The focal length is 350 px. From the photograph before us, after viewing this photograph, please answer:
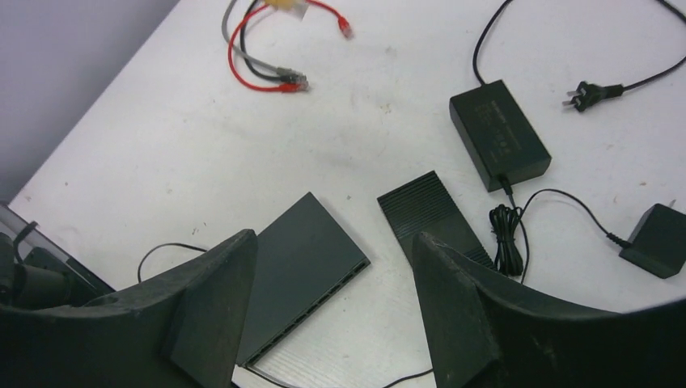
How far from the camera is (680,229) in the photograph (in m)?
0.276

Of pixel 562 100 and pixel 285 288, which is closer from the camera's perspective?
pixel 285 288

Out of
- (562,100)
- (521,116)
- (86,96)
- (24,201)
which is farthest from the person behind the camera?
(86,96)

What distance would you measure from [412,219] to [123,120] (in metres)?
0.510

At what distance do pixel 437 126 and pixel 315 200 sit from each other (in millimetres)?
166

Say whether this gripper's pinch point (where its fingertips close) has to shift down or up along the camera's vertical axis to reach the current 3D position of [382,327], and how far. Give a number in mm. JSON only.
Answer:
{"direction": "down", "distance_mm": 108}

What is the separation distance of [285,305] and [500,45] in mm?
396

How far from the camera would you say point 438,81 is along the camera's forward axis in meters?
0.434

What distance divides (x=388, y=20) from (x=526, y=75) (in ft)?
0.692

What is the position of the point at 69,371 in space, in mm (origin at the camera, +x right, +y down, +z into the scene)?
(-38, 25, 49)

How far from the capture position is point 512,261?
1.013ft

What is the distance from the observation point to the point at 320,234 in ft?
1.183

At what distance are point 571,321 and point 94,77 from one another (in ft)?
2.661

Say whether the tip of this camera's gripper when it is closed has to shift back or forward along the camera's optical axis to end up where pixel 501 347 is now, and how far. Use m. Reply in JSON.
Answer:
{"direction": "back", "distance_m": 0.081}

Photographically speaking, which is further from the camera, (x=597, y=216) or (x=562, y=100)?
(x=562, y=100)

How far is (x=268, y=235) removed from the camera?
377mm

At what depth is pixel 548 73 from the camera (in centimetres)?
39.7

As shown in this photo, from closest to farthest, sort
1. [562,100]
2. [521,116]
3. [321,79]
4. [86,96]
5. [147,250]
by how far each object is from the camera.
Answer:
[521,116] < [562,100] < [147,250] < [321,79] < [86,96]

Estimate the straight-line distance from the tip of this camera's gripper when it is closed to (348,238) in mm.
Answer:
203

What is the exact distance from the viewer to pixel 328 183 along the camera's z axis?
1.359ft

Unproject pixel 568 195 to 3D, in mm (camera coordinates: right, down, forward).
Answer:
(214, 2, 327)

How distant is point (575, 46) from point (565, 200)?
199 millimetres

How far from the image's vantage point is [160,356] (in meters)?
0.068

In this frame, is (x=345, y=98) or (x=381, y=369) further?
(x=345, y=98)

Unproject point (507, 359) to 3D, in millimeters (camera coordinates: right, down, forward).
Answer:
(31, 31, 65)

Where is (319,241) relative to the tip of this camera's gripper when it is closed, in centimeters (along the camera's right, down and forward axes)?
(-1.8, 3.0, 20.8)

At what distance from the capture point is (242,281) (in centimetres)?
12.5
